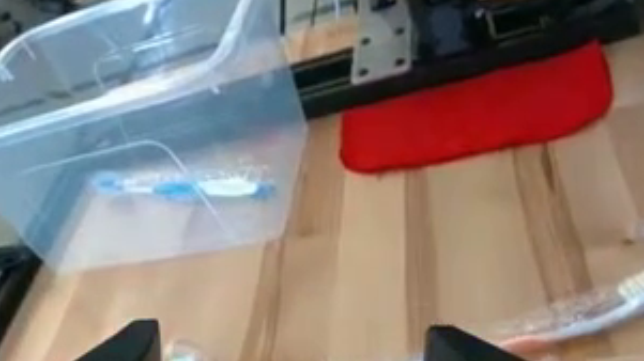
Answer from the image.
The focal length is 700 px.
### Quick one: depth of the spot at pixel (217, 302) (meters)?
0.463 meters, roughly.

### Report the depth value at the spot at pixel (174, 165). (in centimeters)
45.7 centimeters.

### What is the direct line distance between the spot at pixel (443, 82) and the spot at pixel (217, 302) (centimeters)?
Straight line: 25.3 centimeters.

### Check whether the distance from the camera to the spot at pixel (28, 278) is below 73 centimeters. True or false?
true

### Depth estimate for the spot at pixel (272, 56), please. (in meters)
Looks like 0.506 meters.

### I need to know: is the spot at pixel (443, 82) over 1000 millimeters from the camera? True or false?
false

